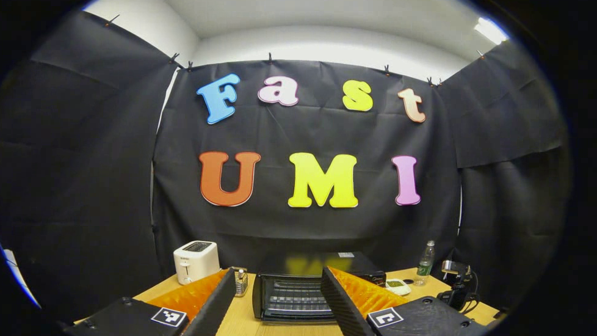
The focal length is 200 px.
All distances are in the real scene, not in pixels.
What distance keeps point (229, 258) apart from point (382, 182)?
832 millimetres

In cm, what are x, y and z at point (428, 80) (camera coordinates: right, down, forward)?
(93.5, -73.0, 103.4)

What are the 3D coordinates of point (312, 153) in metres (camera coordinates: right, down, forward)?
(0.068, -0.078, 0.921)

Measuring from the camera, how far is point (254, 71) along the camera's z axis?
1.041 meters

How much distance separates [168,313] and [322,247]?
0.831 m

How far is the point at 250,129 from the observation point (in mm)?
943

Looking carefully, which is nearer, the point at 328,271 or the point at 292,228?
the point at 328,271

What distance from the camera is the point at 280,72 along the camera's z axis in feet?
3.450

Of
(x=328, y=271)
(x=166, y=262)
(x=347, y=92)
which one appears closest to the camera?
(x=328, y=271)

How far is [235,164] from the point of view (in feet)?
2.922

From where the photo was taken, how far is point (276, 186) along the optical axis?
868mm

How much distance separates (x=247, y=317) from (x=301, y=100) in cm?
108.0

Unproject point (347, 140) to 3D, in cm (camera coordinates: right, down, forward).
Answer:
(24.8, -16.1, 95.6)

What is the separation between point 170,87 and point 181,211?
0.848m

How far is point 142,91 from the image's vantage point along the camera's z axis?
2.249ft

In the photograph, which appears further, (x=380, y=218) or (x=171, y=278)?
(x=380, y=218)

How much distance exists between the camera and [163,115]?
0.865m

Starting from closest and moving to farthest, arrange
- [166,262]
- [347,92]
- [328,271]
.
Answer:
[328,271], [166,262], [347,92]

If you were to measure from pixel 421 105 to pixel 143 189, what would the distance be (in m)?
1.623

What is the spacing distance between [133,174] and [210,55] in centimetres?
107.7

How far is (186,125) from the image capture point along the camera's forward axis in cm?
90.9

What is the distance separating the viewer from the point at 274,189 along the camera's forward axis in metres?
0.864

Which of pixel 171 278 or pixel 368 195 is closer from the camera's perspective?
pixel 171 278
